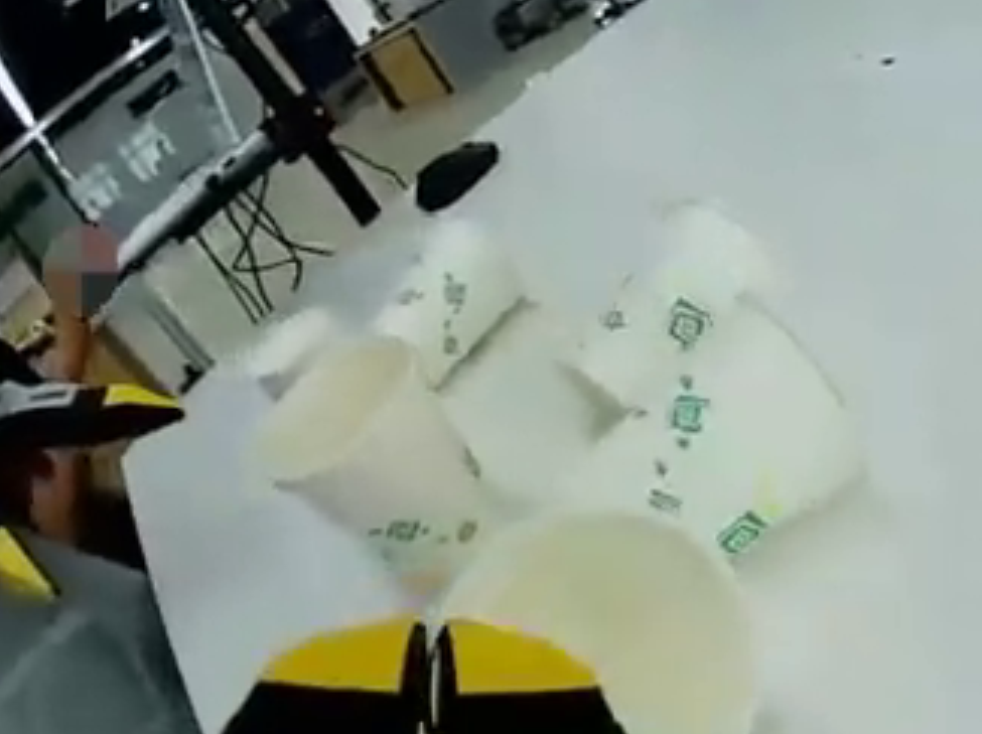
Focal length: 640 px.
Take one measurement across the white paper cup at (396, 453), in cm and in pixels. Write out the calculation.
Physical span ≈ 5.6 cm
Endpoints: (338, 519), (440, 404)
Span in the image = √((440 - 338)² + (519 - 404)²) = 154 px
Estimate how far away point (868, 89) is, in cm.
35.2
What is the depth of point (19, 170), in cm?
479.4
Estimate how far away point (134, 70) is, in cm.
499.1
